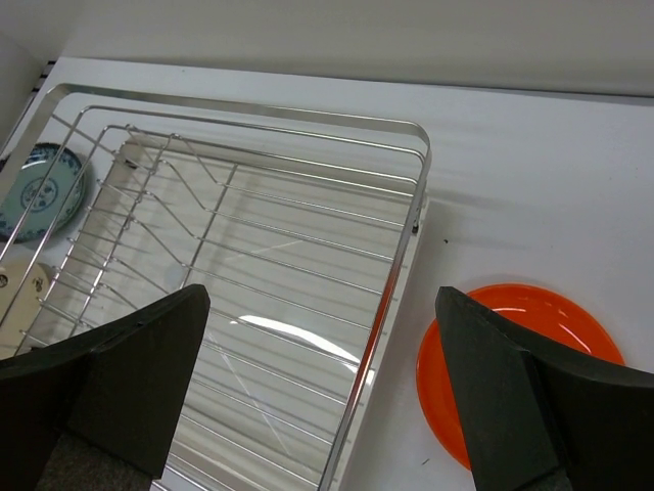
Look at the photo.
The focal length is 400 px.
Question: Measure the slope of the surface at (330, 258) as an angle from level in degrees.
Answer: 2

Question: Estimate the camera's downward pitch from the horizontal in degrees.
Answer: 63

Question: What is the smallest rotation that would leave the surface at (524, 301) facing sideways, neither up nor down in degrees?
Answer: 71

